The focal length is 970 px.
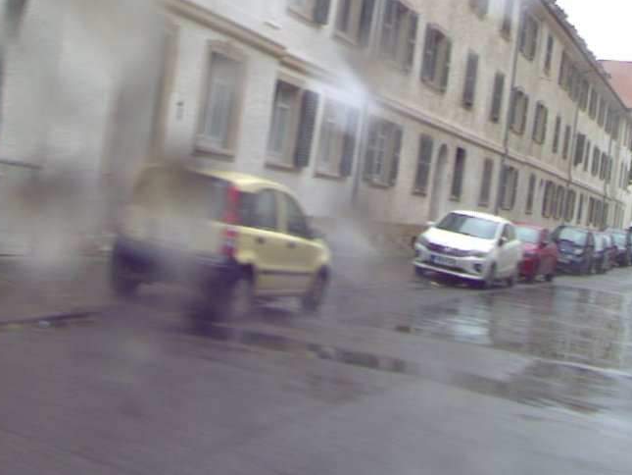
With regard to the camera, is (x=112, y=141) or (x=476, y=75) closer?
(x=112, y=141)

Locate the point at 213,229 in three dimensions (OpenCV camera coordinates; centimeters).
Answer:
(-108, -9, 1003)

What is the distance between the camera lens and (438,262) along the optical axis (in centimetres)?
2025

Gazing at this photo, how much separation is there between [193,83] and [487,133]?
2082cm

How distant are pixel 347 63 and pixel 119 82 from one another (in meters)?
9.32

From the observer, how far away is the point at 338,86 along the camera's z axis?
70.2 ft

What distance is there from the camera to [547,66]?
4195 centimetres

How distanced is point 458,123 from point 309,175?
11253 mm

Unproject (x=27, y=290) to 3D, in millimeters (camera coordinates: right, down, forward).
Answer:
(-2794, 491, 9324)

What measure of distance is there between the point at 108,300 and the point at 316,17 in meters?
11.3

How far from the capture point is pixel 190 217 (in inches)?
397

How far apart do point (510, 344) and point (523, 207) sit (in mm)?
30974

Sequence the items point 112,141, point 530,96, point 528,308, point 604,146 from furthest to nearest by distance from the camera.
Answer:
point 604,146 > point 530,96 > point 528,308 > point 112,141

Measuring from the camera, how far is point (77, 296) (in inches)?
383

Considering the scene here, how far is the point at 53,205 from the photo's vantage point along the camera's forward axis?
487 inches

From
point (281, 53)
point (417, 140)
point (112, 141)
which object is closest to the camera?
point (112, 141)

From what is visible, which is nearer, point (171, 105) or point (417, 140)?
point (171, 105)

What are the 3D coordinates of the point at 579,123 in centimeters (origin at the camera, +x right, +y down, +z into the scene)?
(1430, -603, 5300)

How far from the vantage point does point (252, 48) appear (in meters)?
16.9

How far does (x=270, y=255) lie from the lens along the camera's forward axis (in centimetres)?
1075

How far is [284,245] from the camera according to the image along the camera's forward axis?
10993mm

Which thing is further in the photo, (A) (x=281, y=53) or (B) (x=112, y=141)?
(A) (x=281, y=53)

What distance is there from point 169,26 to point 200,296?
5129 millimetres
